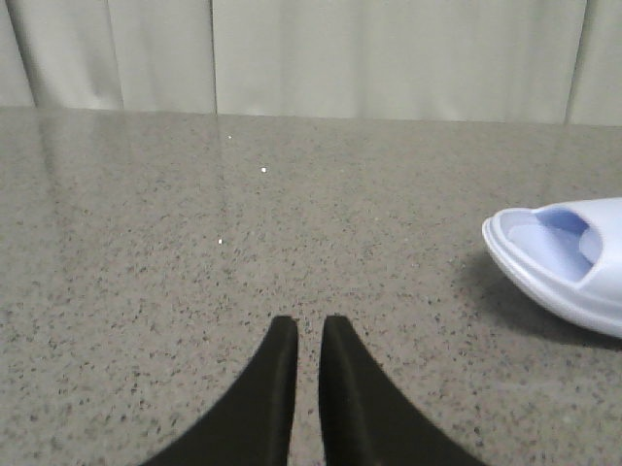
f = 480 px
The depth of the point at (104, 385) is 21 centimeters.
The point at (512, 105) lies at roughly 60 centimeters from the camera.
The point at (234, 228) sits 34 centimeters from the camera.
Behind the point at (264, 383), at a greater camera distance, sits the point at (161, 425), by 11 centimeters.
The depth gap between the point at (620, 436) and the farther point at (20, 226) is 15 centimeters.
